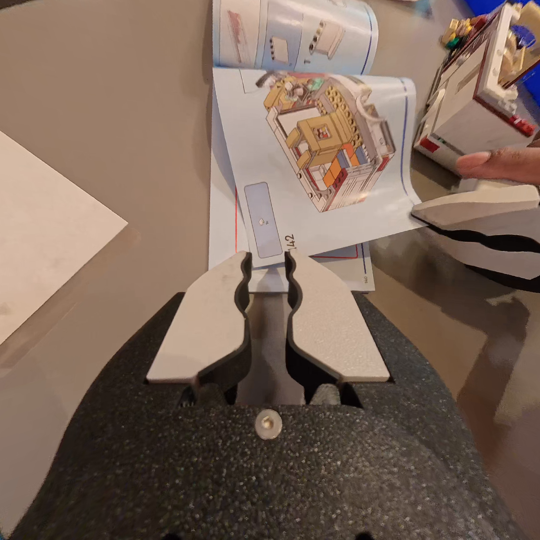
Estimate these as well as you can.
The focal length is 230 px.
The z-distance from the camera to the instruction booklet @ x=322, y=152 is 0.163 meters.
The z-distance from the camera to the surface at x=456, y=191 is 0.231 meters.
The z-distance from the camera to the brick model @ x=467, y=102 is 0.175 meters.
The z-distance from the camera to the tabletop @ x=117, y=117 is 0.163 meters.
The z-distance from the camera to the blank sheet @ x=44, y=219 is 0.139 meters.
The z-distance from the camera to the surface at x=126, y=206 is 0.152 meters.
